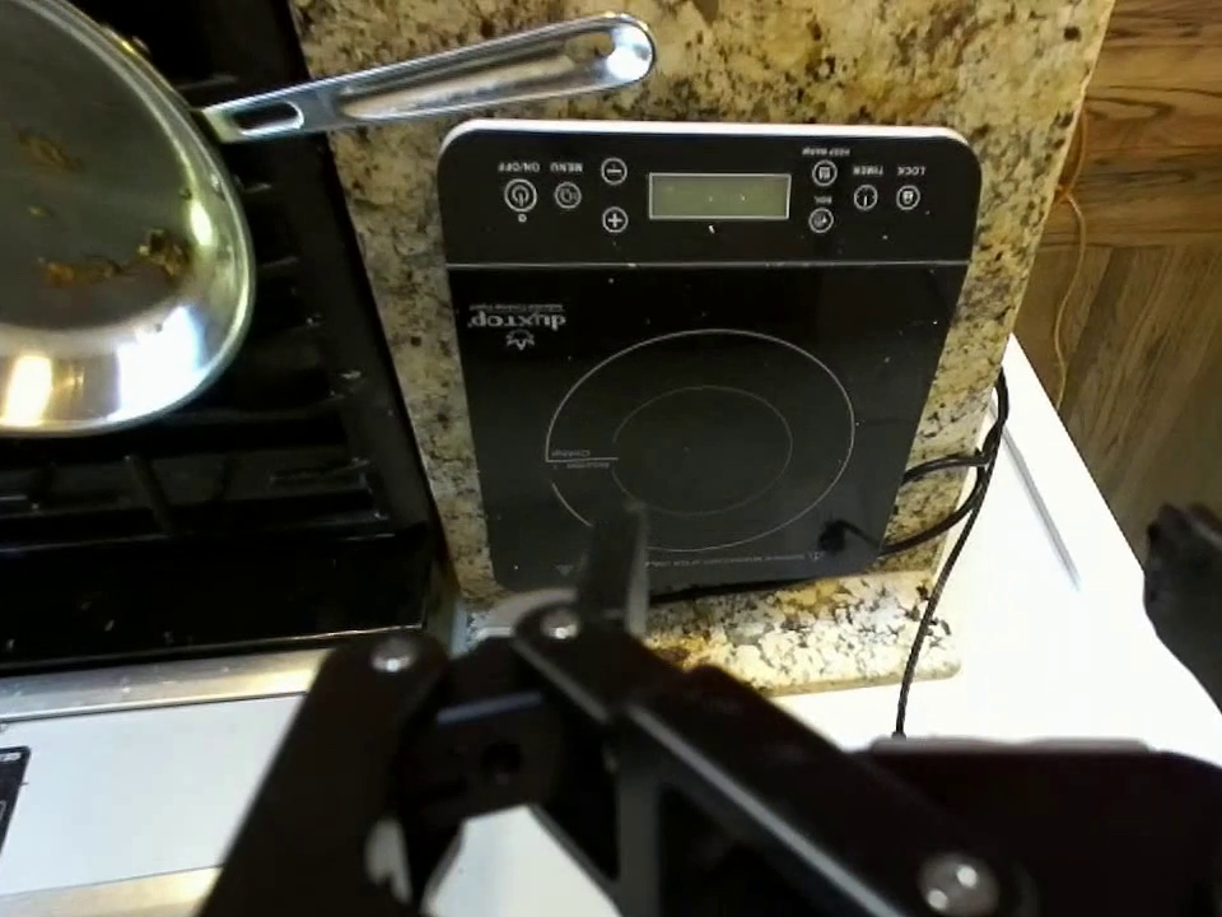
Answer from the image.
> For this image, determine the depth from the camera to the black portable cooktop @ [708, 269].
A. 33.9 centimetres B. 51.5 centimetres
B
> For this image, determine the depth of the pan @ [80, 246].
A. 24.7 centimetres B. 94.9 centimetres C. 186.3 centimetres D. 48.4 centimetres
D
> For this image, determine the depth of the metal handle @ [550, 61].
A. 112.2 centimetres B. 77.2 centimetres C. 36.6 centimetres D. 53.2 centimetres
C
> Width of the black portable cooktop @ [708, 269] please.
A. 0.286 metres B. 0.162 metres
A
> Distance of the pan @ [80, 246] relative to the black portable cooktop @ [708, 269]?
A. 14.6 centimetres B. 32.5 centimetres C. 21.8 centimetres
B
